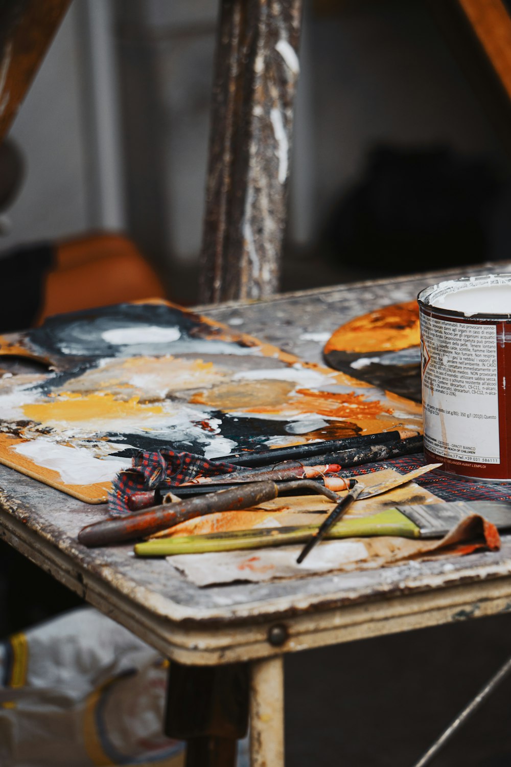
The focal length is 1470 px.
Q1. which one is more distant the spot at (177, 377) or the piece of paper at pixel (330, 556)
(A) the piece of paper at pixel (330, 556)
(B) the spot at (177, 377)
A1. (B) the spot at (177, 377)

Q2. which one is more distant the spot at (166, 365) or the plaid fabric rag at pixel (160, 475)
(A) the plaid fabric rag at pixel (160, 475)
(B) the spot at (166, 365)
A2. (B) the spot at (166, 365)

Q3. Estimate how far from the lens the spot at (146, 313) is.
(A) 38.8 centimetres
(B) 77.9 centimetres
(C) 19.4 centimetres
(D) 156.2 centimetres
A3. (D) 156.2 centimetres

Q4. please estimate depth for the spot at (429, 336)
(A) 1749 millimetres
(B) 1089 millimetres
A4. (B) 1089 millimetres

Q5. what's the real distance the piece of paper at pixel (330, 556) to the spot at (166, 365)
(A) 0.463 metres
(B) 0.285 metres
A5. (A) 0.463 metres

